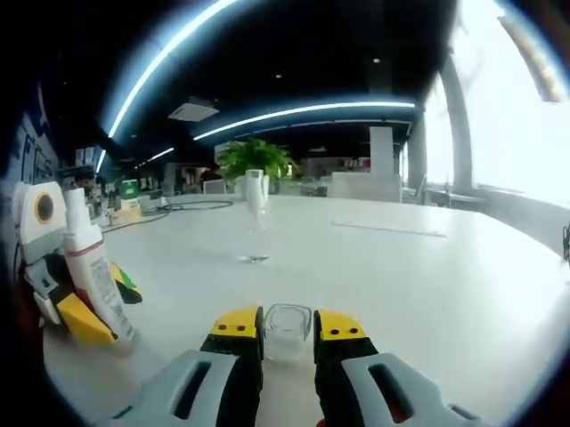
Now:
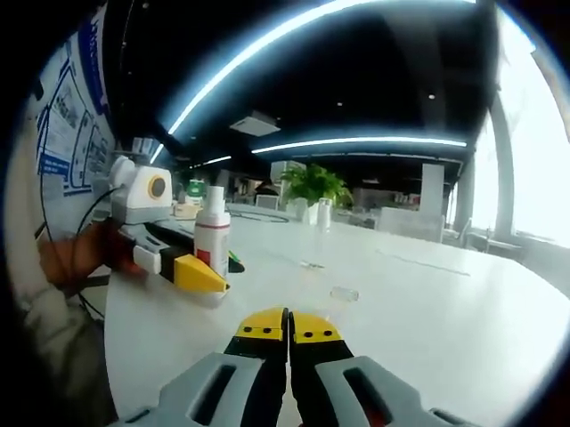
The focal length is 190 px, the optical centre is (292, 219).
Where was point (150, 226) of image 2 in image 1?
[49, 259]
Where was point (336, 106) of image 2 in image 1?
[275, 79]
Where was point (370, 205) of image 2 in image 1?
[320, 173]
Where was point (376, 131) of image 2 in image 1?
[318, 99]
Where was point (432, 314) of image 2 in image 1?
[423, 308]
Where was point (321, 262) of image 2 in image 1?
[264, 253]
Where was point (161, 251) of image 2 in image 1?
moved
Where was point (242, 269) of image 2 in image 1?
[139, 300]
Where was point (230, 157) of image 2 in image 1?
[172, 148]
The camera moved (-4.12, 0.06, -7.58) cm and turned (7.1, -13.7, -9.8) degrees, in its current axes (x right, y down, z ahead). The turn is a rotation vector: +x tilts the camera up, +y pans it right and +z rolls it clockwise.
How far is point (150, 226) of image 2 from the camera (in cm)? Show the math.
Same point in image 1: (49, 259)
Lens distortion: too large to triangulate
Estimated depth ~ 17.2 cm
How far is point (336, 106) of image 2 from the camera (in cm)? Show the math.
Same point in image 1: (275, 79)
Lens distortion: too large to triangulate
Estimated depth ~ 284.7 cm
